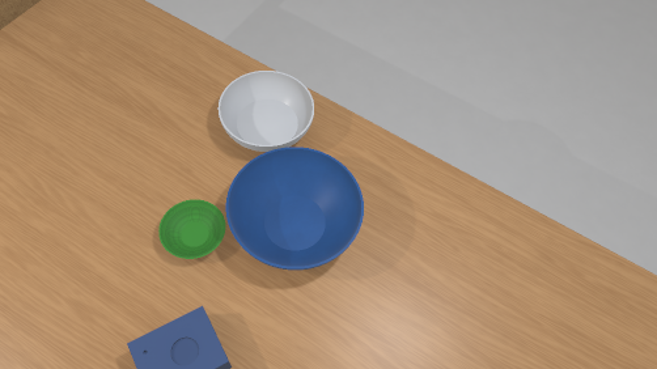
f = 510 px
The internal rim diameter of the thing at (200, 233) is 0.103 metres.
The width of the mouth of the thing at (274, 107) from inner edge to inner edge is 0.168 metres.
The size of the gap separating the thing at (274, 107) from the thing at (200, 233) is 0.120 metres.
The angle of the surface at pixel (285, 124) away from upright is 90 degrees.
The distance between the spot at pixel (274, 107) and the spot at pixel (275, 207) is 0.215 metres.
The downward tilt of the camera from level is 60 degrees.
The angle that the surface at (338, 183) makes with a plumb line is 37 degrees.
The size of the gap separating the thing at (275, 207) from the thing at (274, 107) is 0.017 metres.
